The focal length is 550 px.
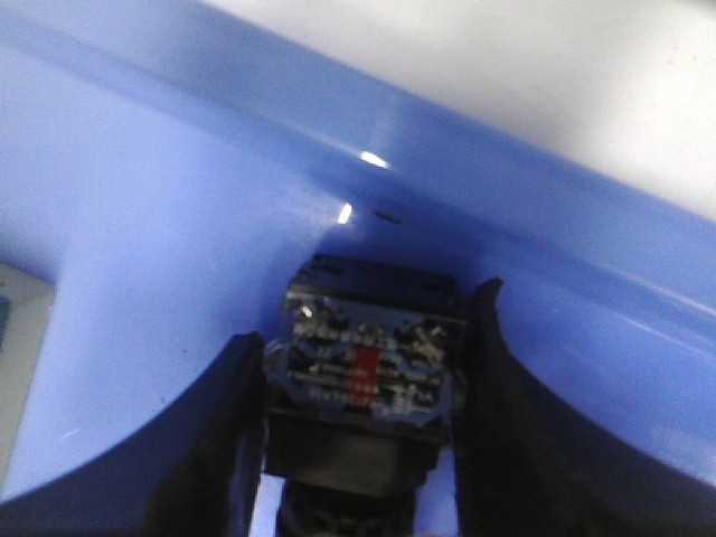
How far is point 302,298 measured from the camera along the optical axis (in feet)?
0.34

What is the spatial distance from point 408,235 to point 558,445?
5.5 cm

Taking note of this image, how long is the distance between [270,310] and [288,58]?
5.7cm

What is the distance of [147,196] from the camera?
12.4cm

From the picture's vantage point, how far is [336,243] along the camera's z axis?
12.2cm

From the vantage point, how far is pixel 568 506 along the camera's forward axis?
0.07 meters

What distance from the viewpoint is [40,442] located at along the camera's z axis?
0.14 m

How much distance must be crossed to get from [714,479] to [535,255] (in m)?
0.07

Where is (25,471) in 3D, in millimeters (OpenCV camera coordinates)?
(-87, 60, 144)

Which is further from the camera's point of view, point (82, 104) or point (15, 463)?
point (15, 463)

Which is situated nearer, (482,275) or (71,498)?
(71,498)

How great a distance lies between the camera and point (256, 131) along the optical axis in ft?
0.37

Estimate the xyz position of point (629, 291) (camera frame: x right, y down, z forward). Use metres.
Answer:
(0.054, 0.010, 0.111)

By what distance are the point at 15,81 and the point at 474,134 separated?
10.1 centimetres

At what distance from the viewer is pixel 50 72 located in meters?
0.12

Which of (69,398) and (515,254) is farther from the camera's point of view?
(69,398)

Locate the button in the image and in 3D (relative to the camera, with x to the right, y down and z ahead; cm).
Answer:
[368,375], at (0.2, 2.5, 10.4)

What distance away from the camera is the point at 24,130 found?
0.407 ft
